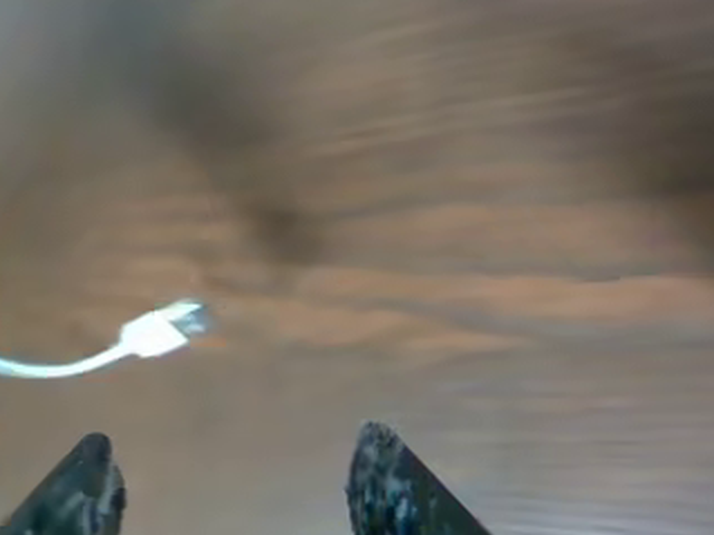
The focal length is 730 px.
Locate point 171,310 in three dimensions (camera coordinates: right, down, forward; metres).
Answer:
(-0.082, 0.019, 0.311)

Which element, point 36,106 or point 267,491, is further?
point 36,106

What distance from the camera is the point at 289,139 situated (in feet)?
0.997

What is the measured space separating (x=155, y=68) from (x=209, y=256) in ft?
0.351

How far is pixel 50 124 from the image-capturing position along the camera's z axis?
36.9cm

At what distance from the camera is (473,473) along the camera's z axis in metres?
0.248

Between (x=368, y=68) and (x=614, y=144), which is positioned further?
(x=368, y=68)

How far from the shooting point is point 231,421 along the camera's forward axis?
0.288m

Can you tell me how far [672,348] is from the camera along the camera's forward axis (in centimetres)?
23.5

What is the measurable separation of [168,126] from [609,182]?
0.628 ft

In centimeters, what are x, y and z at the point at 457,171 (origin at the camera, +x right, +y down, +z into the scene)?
(3.5, -3.5, 27.2)

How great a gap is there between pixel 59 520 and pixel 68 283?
0.294 metres

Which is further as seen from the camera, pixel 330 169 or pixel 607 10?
pixel 330 169

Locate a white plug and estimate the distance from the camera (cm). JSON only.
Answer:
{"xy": [173, 321], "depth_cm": 30.9}

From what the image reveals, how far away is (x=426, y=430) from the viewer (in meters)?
0.257

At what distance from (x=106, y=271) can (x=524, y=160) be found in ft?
0.627

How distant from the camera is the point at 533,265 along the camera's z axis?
0.836ft

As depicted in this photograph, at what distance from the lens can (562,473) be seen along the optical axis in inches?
9.38
